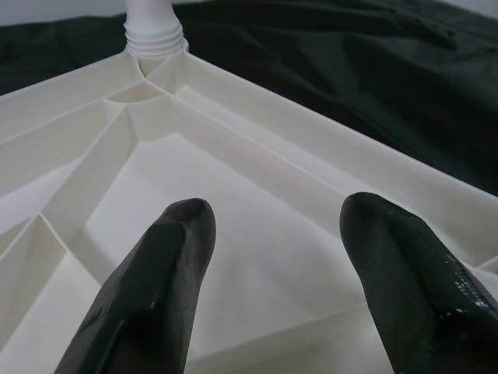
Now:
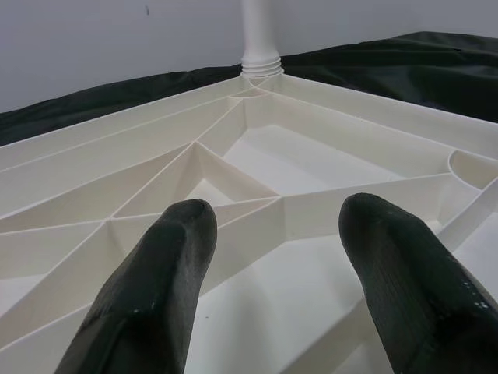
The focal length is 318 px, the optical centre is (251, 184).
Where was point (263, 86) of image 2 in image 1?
[158, 75]
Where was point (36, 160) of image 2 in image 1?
out of view
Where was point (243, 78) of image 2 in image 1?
[130, 55]
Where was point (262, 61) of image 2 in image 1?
[155, 33]
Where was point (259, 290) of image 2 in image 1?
out of view
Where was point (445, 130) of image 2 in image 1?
[396, 178]
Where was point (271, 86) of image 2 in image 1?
[170, 72]
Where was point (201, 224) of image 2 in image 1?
on the gripper
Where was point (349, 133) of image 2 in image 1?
[276, 171]
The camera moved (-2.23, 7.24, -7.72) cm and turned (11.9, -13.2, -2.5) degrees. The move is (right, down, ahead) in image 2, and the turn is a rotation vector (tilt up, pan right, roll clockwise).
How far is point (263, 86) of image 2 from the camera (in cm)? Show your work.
Match in image 1: (158, 75)
Lens distortion: small
With the camera's turn undone = (158, 75) rotated by (-11.9, 13.2, 2.5) degrees = (239, 146)
Disparity in y = 146 - 86 = 60 px
Pixels from centre = 146 - 184 = -38 px
Depth = (focal length × move down - pixels from centre × move ahead) / disparity = (318 × 7.24 - (-38) × (-7.72)) / 60 = (2302.32 - 293.36) / 60 = 2008.96 / 60 = 33.5 cm
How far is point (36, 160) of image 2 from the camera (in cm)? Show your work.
Match in image 1: out of view, so can't triangulate
Depth by eye ≈ 24.2 cm
